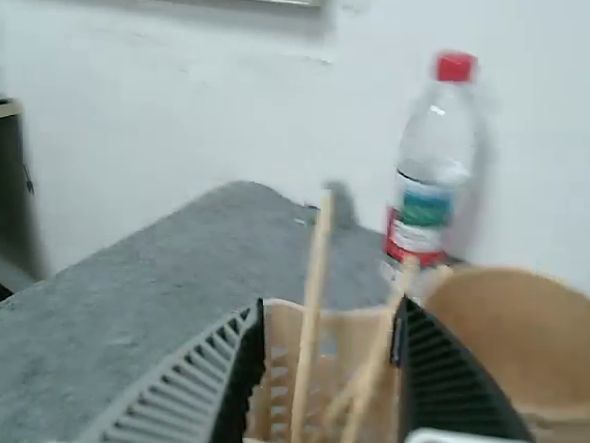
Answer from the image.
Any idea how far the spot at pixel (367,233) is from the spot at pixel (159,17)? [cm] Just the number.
40.7

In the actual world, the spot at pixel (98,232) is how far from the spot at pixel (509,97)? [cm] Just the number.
82.1

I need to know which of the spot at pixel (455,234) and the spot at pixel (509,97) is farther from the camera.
spot at pixel (455,234)

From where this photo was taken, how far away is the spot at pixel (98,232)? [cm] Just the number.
97.2

